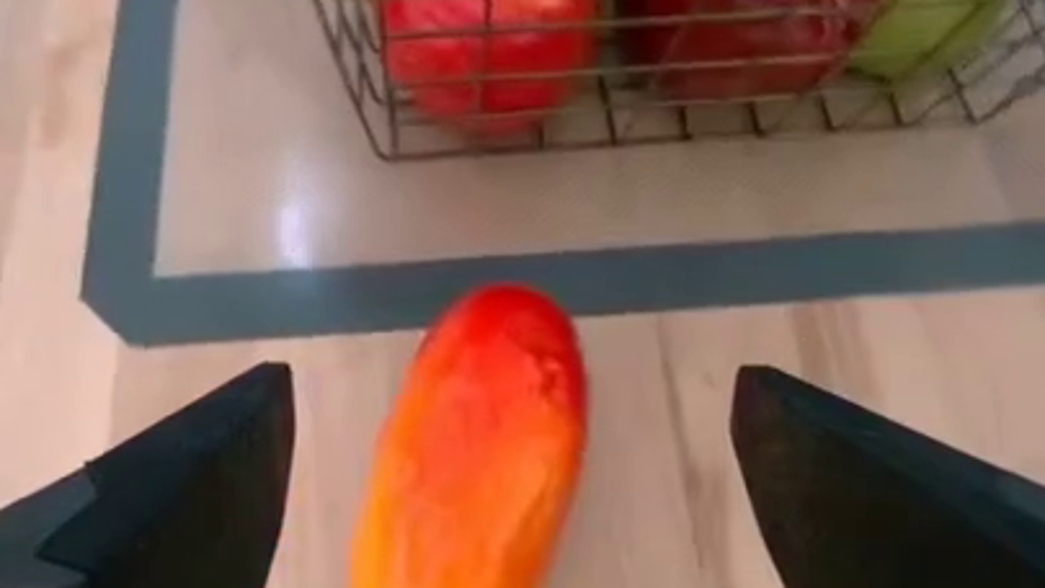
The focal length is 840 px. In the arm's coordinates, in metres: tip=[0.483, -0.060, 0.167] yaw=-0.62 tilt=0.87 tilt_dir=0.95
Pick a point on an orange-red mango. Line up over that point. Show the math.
Orange-red mango: at (465, 491)
Spot straight below the gripper: (483, 570)
Error right in the picture ≈ -0.004 m
Error up in the picture ≈ 0.018 m
Picture right, in the arm's axes = (cos(yaw), sin(yaw)) = (cos(-0.62), sin(-0.62)) = (0.814, -0.581)
Picture up, in the arm's axes = (-sin(yaw), cos(yaw)) = (0.581, 0.814)
Move = error right * picture right + error up * picture up = -0.004 * (0.814, -0.581) + 0.018 * (0.581, 0.814) = (0.007, 0.017) m
Goal = tip + move = (0.483, -0.060) + (0.007, 0.017) = (0.490, -0.043) m
Distance to move = sqrt(0.007^2 + 0.017^2) = 0.018 m
Lined up before moving (within 0.02 m)? 0.018 < 0.02, so yes
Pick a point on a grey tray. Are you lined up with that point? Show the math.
Grey tray: at (138, 184)
Spot straight below the gripper: (483, 570)
Error right in the picture ≈ -0.126 m
Error up in the picture ≈ 0.149 m
Picture right, in the arm's axes = (cos(yaw), sin(yaw)) = (cos(-0.62), sin(-0.62)) = (0.814, -0.581)
Picture up, in the arm's axes = (-sin(yaw), cos(yaw)) = (0.581, 0.814)
Move = error right * picture right + error up * picture up = -0.126 * (0.814, -0.581) + 0.149 * (0.581, 0.814) = (-0.016, 0.194) m
Goal = tip + move = (0.483, -0.060) + (-0.016, 0.194) = (0.467, 0.134) m
Distance to move = sqrt((-0.016)^2 + 0.194^2) = 0.195 m
Lined up (within 0.02 m)? 0.195 >= 0.02, so no
